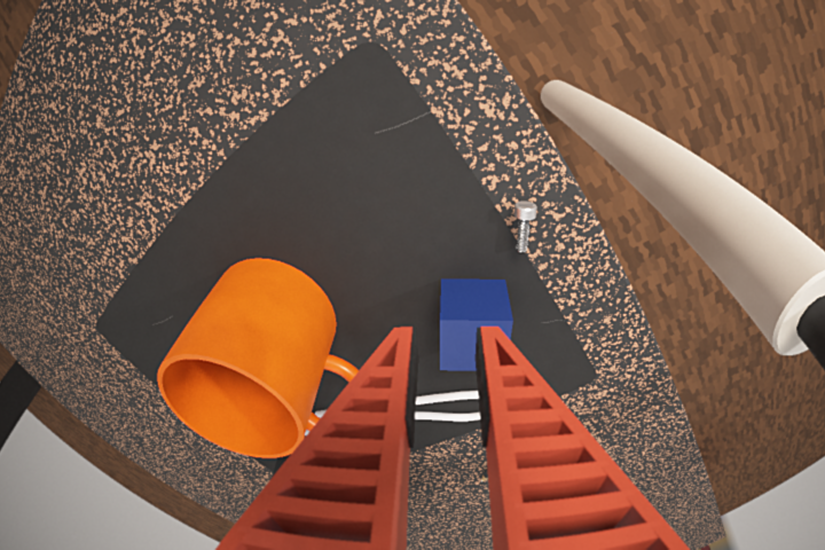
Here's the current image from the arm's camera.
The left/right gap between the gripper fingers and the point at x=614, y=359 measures 0.120 m to the right.
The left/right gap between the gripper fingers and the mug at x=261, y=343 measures 0.089 m to the left.
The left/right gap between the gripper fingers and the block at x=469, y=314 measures 0.011 m to the right.
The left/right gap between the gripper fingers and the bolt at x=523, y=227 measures 0.040 m to the right.
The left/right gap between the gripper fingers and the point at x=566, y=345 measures 0.080 m to the right.
